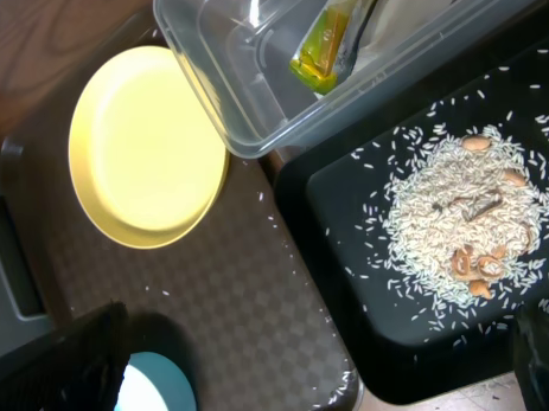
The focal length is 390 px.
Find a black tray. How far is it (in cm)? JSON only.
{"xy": [412, 368], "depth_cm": 28.6}
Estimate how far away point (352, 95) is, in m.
0.218
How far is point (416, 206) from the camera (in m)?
0.284
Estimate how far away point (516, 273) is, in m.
0.261
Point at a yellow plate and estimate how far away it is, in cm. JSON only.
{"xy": [148, 156], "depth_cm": 37.1}
